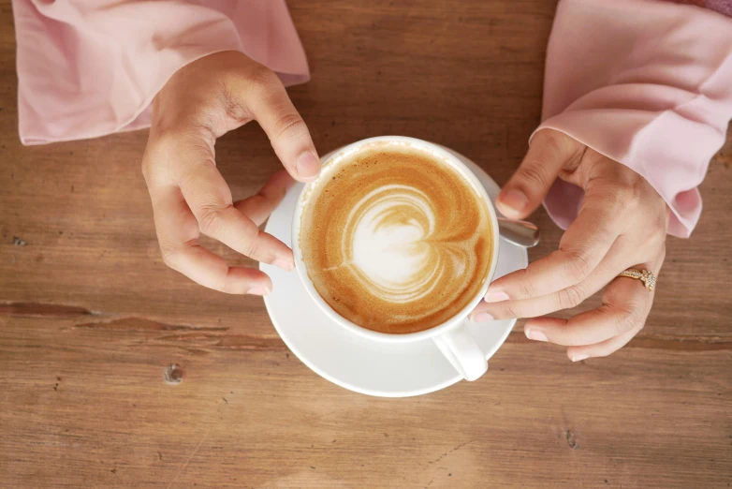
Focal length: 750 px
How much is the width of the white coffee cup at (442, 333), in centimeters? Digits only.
9.5
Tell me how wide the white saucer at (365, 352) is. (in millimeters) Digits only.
136
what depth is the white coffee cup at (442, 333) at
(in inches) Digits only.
14.3
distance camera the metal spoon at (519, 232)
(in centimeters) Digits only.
40.4
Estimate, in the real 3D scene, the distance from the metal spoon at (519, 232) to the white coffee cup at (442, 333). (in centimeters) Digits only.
7.8
